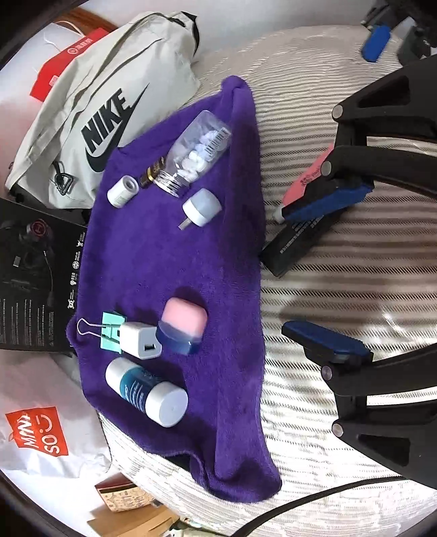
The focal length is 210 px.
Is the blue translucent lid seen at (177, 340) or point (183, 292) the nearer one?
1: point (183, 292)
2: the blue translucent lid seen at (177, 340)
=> 2
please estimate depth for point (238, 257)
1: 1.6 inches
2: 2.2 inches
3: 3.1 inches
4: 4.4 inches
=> 4
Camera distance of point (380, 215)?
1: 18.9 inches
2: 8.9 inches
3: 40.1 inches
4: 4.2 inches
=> 4
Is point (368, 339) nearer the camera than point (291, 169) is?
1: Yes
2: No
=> 1
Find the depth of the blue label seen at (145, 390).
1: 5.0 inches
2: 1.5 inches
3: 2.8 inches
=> 1
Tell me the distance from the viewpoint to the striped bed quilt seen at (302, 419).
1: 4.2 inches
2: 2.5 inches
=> 1
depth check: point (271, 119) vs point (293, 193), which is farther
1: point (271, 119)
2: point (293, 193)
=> 1
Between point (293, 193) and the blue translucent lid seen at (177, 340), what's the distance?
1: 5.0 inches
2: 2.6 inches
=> 1
